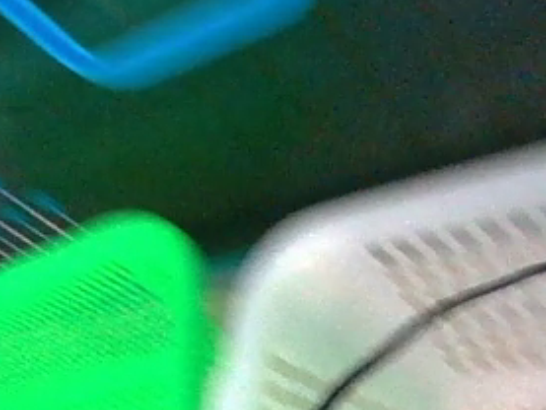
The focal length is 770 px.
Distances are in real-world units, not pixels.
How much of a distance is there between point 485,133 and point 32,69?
0.213m

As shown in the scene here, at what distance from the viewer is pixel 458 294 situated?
0.301 metres

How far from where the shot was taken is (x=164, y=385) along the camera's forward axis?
44.1 cm

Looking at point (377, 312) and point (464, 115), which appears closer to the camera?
point (377, 312)

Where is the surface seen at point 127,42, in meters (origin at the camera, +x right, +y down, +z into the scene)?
(-0.065, -0.071, 0.345)

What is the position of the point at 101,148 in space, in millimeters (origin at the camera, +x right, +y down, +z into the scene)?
(-94, -30, 418)

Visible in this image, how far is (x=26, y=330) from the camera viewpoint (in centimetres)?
45.7

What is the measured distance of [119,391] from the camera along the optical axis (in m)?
0.461

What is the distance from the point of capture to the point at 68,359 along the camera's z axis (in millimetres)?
475

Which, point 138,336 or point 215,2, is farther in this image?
point 138,336

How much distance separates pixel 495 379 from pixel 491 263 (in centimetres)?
6.8

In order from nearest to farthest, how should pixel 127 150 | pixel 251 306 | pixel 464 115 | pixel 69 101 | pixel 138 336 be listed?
pixel 251 306 → pixel 464 115 → pixel 69 101 → pixel 127 150 → pixel 138 336

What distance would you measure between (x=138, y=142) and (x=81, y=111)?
3.4cm

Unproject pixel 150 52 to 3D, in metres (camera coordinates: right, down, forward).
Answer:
(-0.055, -0.067, 0.349)

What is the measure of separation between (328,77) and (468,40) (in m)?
0.060

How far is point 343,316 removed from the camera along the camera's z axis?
303mm

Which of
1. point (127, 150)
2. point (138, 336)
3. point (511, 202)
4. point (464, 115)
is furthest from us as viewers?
point (138, 336)

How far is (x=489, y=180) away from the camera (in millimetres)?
263

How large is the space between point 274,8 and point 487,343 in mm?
158

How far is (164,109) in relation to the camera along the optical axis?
382mm

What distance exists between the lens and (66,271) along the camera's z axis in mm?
407

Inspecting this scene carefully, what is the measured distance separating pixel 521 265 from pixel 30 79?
243 mm
